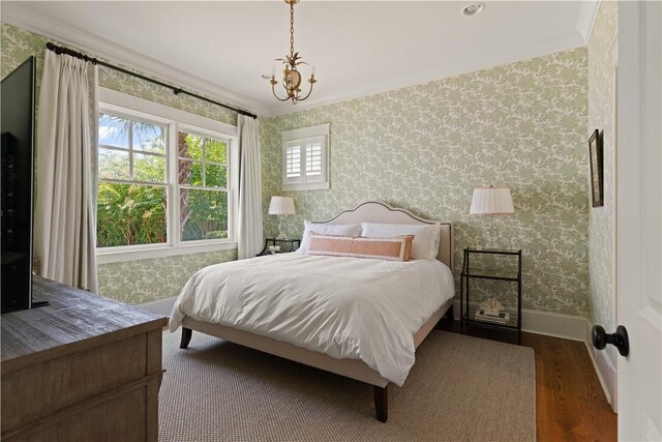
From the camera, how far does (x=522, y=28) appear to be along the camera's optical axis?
2.79m

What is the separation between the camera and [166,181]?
3670 millimetres

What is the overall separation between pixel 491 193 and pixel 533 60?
1418 millimetres

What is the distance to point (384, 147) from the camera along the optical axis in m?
3.93

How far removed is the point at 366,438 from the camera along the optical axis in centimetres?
164

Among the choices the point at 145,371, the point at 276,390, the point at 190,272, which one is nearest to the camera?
the point at 145,371

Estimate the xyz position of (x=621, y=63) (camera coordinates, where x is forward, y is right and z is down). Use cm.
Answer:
(75, 68, -37)

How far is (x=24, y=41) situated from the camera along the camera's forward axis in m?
2.58

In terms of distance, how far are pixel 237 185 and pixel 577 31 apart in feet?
13.0

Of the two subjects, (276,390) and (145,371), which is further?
(276,390)

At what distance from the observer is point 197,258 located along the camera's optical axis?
3.93 metres

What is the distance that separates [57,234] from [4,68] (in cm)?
133

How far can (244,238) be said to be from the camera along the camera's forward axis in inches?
171

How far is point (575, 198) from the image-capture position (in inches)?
114

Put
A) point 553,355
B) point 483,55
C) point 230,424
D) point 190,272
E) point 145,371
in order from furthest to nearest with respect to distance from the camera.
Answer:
point 190,272 → point 483,55 → point 553,355 → point 230,424 → point 145,371

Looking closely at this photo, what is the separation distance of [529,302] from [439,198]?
1370mm

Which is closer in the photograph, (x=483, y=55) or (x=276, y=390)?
(x=276, y=390)

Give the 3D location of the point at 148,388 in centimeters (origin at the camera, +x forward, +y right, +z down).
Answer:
(83, -48, 44)

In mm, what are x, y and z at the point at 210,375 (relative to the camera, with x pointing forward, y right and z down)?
(2260, -858, 1098)

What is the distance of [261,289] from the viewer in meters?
2.21

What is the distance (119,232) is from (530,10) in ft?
14.1

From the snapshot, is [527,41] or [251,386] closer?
[251,386]

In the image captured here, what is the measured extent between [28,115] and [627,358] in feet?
5.35
